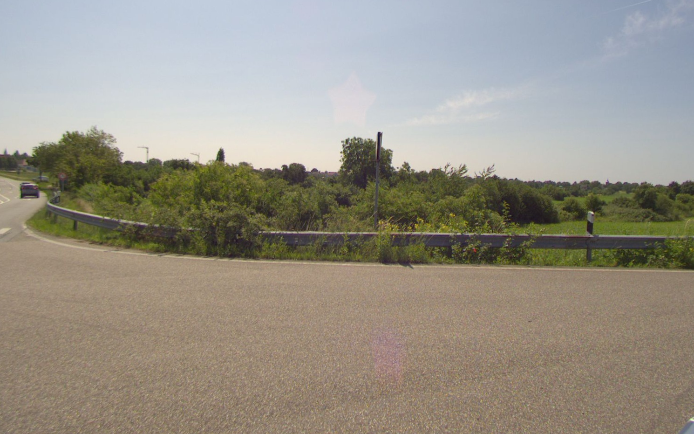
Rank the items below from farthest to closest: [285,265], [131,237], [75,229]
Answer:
[75,229], [131,237], [285,265]

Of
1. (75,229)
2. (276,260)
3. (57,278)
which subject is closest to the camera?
(57,278)

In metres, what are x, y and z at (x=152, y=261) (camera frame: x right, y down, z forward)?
(-3.88, 0.85, 9.18)

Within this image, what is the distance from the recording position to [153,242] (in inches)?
444

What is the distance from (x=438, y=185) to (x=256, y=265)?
191 feet

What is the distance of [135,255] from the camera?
9934 mm

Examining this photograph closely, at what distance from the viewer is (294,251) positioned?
9.99m

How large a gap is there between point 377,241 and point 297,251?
170cm

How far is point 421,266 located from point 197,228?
528 centimetres

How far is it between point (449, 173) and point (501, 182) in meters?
10.5

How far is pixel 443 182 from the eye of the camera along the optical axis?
64400mm

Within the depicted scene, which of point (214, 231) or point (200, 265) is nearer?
point (200, 265)

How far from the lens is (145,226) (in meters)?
10.8

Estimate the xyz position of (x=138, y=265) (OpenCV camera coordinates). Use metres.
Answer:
(-3.98, 0.87, 8.76)

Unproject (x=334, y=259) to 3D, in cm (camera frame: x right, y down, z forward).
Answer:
(-27, 84, 959)

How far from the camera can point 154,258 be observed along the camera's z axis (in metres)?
9.45

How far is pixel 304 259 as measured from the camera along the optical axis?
9.52 meters

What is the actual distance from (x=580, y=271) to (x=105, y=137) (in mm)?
58819

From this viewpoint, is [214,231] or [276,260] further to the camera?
[214,231]

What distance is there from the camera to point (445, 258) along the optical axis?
981 cm

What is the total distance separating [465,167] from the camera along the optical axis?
210ft

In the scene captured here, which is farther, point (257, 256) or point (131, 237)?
point (131, 237)

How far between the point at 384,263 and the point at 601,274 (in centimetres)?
393
